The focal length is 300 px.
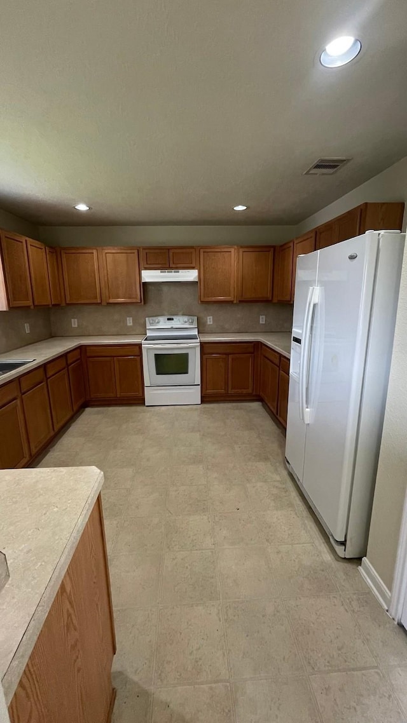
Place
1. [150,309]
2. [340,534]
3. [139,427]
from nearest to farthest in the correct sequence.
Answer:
[340,534], [139,427], [150,309]

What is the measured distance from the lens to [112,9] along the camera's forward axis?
1.03 metres

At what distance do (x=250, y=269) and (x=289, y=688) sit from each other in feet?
12.7

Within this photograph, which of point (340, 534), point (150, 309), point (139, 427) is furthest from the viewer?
point (150, 309)

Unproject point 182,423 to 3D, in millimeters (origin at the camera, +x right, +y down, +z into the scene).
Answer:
(-247, 719, 3529)

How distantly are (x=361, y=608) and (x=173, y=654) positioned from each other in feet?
2.96

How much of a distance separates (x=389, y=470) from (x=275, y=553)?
2.73 feet

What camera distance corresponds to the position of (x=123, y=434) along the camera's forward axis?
3283 millimetres

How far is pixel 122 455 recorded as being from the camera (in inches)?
112

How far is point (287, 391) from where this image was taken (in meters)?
2.99

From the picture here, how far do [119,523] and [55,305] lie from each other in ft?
9.57

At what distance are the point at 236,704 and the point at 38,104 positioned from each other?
2.75m

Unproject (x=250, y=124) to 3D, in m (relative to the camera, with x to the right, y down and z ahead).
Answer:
(0.27, -1.34, 1.73)

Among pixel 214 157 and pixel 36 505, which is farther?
pixel 214 157

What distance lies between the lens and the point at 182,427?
11.3ft

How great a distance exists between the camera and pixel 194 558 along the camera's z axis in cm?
173

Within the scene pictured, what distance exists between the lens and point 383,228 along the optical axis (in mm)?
2188

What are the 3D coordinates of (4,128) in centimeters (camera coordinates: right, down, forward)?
(-114, -133, 174)

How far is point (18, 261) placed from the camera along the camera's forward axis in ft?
9.96

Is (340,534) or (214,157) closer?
(340,534)

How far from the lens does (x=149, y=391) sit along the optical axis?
158 inches

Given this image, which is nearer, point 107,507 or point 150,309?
point 107,507

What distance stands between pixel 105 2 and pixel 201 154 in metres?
1.14
